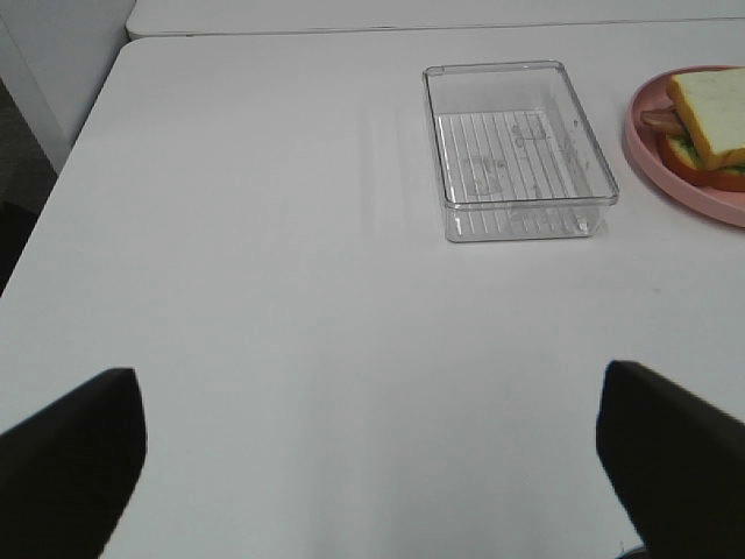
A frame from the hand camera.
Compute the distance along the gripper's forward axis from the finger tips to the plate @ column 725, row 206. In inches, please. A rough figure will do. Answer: around 13 inches
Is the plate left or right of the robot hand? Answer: right
